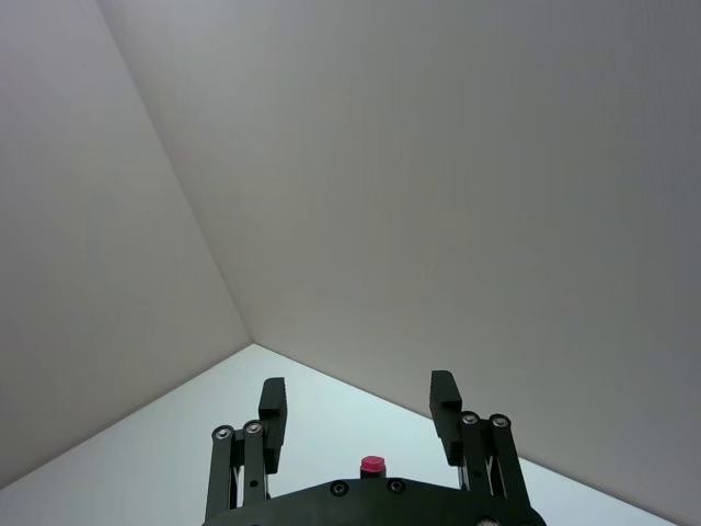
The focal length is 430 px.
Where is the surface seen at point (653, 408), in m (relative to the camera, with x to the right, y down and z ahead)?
(0.202, 0.096, 0.284)

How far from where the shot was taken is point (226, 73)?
511 mm

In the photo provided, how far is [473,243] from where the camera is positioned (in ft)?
1.116

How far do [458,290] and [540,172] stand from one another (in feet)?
0.443

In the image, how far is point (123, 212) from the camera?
75.4cm

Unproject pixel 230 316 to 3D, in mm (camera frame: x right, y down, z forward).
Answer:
(-244, 109, 891)

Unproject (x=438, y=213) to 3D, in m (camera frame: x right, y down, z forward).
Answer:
(0.074, -0.041, 0.354)

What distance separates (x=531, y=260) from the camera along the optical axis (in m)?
0.306

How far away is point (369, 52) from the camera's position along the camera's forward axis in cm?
33.4

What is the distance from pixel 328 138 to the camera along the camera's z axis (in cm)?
42.1

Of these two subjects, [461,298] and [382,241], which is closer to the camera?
[461,298]

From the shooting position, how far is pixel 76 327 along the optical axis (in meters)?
0.720

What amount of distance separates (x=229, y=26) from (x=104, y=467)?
65.2 cm

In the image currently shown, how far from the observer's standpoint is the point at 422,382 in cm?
48.5

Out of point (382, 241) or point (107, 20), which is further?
point (107, 20)

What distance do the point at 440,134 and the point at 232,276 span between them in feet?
1.967

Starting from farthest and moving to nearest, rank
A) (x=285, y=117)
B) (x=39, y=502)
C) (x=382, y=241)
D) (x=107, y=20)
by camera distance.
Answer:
(x=107, y=20), (x=39, y=502), (x=285, y=117), (x=382, y=241)

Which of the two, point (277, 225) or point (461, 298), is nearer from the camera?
point (461, 298)

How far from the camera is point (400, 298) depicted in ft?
1.465

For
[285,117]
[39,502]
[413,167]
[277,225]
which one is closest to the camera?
[413,167]

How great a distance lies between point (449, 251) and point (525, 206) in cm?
8.6

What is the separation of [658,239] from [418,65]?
0.621 ft

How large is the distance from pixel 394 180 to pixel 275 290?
1.222 feet
